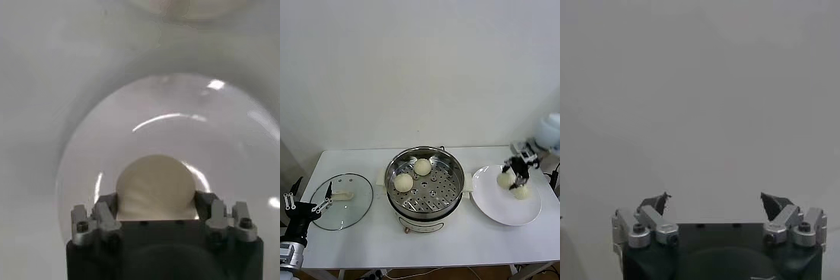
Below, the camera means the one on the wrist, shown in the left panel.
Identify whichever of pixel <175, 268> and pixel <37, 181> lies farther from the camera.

pixel <37, 181>

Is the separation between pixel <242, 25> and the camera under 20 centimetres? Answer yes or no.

no

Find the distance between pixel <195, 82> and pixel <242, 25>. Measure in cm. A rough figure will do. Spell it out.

twelve centimetres

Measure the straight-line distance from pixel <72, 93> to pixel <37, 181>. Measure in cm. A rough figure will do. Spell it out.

twelve centimetres

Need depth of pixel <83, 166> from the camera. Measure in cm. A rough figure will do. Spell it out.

thirty-two centimetres

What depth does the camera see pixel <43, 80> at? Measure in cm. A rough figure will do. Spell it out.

thirty-four centimetres

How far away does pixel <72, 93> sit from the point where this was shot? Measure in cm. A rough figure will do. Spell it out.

thirty-four centimetres

